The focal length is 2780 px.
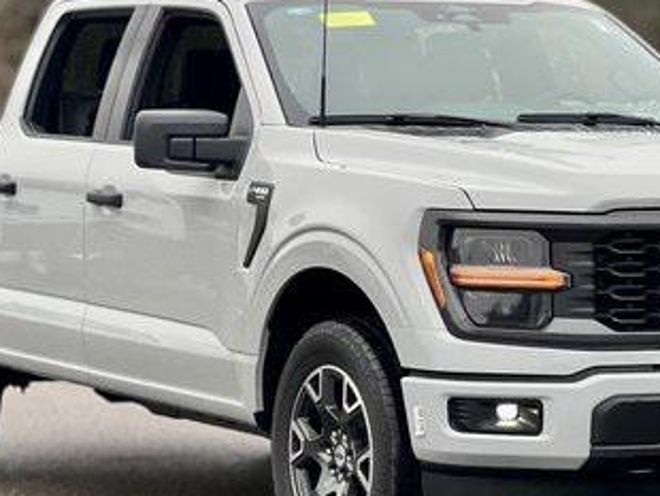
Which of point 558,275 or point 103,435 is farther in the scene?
point 103,435

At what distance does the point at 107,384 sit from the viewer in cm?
986

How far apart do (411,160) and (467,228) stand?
1.41ft

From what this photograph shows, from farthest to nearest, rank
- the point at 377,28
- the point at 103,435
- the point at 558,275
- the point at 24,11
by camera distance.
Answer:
the point at 24,11 > the point at 103,435 > the point at 377,28 > the point at 558,275

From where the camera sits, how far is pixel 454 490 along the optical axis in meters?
7.99

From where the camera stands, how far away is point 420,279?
8.04 meters

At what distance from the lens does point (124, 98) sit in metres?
10.0

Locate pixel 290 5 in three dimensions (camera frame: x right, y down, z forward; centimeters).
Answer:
(-14, -83, 955)

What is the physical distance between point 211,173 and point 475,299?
1.45 m

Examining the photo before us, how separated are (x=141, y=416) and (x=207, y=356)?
4455mm

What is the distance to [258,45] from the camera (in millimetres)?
9348

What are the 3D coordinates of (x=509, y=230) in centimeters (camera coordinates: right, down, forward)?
(52, -5, 799)

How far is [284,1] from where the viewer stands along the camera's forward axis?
9.56 metres

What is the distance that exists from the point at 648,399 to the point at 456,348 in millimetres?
564

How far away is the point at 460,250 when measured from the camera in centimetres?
802

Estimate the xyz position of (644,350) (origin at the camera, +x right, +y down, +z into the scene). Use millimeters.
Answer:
(900, 293, 7943)

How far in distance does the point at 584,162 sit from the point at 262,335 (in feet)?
4.25

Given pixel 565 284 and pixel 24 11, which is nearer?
pixel 565 284

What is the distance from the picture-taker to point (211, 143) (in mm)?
9018

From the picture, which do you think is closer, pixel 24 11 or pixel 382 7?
pixel 382 7

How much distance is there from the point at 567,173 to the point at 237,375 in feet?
4.99

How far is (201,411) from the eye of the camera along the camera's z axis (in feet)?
30.6

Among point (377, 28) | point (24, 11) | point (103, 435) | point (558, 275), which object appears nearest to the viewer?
point (558, 275)
